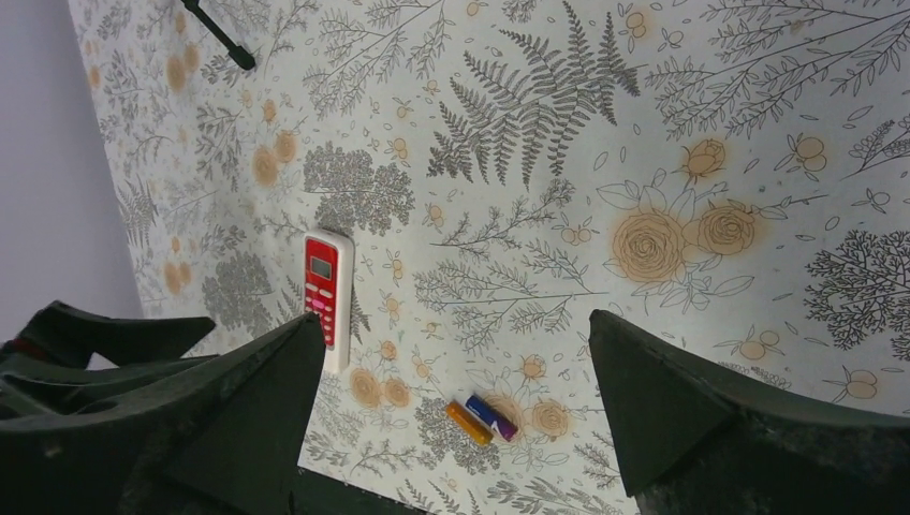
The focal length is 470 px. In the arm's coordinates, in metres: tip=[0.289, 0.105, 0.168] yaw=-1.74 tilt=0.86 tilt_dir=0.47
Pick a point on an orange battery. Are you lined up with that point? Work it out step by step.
Orange battery: pixel (456, 412)
Going straight down, the gripper lands at: (613, 244)
Offset right in the image ≈ -0.112 m
Offset up in the image ≈ -0.146 m
Image right, in the arm's axes = (cos(yaw), sin(yaw)) = (cos(-1.74), sin(-1.74)) = (-0.168, -0.986)
Image up, in the arm's axes = (-sin(yaw), cos(yaw)) = (0.986, -0.168)
Move = offset right × image right + offset up × image up = -0.112 × (-0.168, -0.986) + (-0.146) × (0.986, -0.168) = (-0.125, 0.135) m
Target = tip + move = (0.289, 0.105) + (-0.125, 0.135) = (0.164, 0.240) m
Distance to move = √((-0.125)² + 0.135²) = 0.184 m
Lined up (within 0.02 m)? 0.184 ≥ 0.02, so no
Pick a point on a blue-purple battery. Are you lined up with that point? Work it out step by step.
Blue-purple battery: pixel (503, 428)
Going straight down, the gripper lands at: (613, 244)
Offset right in the image ≈ -0.069 m
Offset up in the image ≈ -0.146 m
Image right, in the arm's axes = (cos(yaw), sin(yaw)) = (cos(-1.74), sin(-1.74)) = (-0.168, -0.986)
Image up, in the arm's axes = (-sin(yaw), cos(yaw)) = (0.986, -0.168)
Move = offset right × image right + offset up × image up = -0.069 × (-0.168, -0.986) + (-0.146) × (0.986, -0.168) = (-0.132, 0.093) m
Target = tip + move = (0.289, 0.105) + (-0.132, 0.093) = (0.157, 0.198) m
Distance to move = √((-0.132)² + 0.093²) = 0.161 m
Lined up (within 0.02 m)? 0.161 ≥ 0.02, so no
